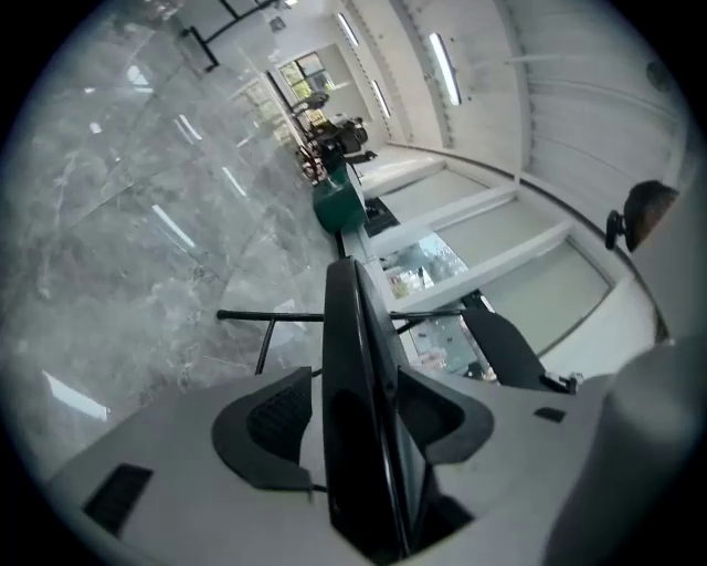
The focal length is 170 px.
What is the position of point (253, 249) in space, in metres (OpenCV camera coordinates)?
(-0.431, -0.141, 0.625)

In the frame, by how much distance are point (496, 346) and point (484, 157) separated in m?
3.399

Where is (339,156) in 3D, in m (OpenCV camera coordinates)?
(-0.273, -2.042, 2.297)

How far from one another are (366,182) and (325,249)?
8.372 ft

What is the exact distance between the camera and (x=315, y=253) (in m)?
1.329

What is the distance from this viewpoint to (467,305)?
4.394 feet

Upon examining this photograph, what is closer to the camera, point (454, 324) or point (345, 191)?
point (454, 324)

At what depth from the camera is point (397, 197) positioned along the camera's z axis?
2.864m

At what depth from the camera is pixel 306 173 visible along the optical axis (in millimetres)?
2223

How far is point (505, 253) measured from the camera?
1149 mm

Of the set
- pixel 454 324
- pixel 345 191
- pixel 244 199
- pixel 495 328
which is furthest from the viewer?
pixel 345 191

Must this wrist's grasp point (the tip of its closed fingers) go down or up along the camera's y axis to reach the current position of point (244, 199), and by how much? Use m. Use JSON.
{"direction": "up", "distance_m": 0.465}

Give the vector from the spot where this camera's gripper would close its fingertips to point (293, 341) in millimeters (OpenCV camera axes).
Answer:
(-269, 186, 531)

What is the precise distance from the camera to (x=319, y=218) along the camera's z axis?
73.09 inches

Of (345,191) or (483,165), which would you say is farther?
(483,165)

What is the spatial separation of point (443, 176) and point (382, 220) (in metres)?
1.681

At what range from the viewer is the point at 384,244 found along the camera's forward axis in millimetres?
1928

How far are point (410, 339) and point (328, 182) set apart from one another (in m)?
2.086

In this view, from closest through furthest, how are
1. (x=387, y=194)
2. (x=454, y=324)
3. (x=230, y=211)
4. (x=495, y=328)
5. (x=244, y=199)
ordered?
(x=495, y=328)
(x=230, y=211)
(x=244, y=199)
(x=454, y=324)
(x=387, y=194)

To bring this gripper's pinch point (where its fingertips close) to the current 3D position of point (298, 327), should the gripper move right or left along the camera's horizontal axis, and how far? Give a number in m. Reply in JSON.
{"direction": "left", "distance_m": 0.270}

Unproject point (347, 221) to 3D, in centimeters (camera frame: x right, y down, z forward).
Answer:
(-11.1, -73.8, 192.5)

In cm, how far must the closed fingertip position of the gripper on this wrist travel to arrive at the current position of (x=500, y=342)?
50.5

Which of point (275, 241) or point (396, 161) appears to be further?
point (396, 161)

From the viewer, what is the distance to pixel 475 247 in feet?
4.889

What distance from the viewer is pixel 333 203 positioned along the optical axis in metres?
1.772

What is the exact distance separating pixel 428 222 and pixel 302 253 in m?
1.502

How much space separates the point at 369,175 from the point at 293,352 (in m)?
4.169
